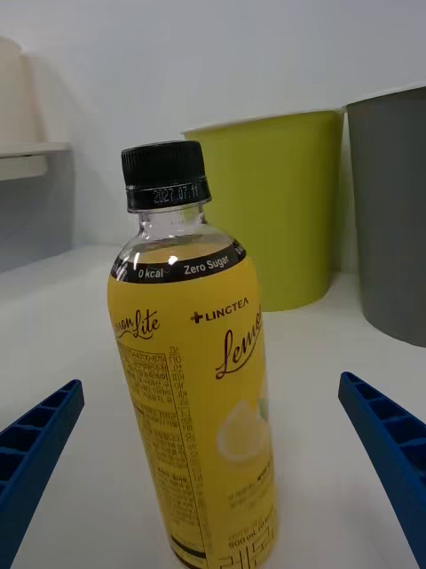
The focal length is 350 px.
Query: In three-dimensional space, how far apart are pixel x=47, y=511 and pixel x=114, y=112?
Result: About 739 mm.
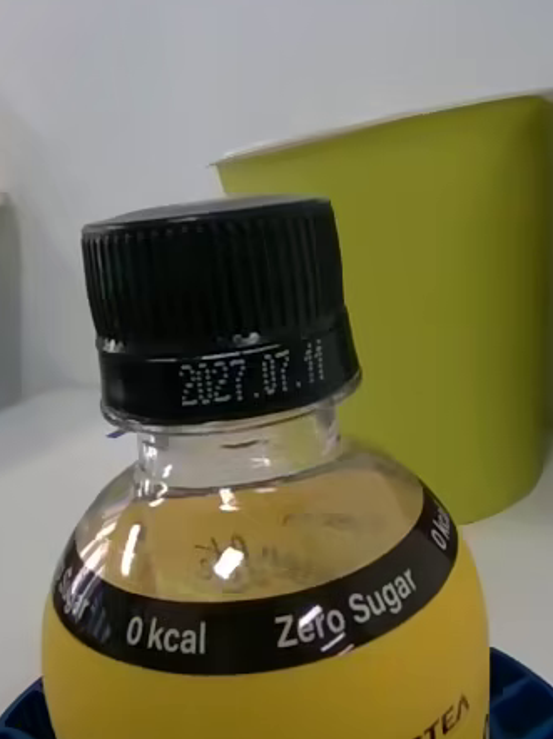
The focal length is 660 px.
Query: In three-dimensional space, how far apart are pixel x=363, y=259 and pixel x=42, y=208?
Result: About 599 mm.
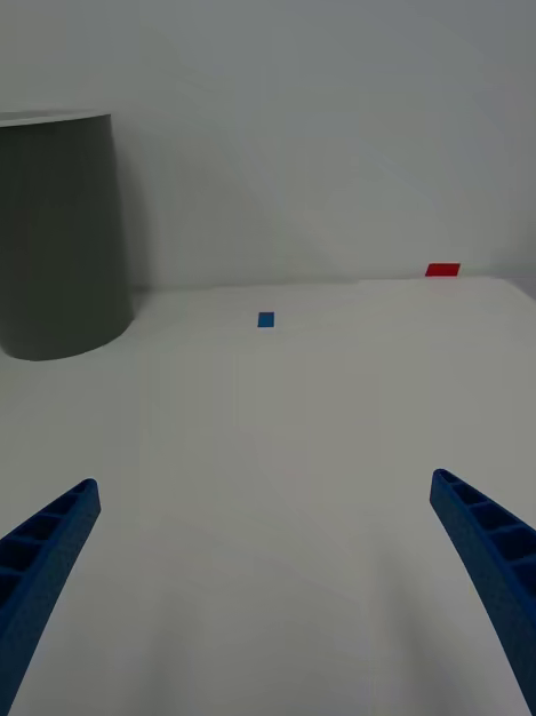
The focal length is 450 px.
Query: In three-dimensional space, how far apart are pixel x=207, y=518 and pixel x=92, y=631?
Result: About 91 mm.
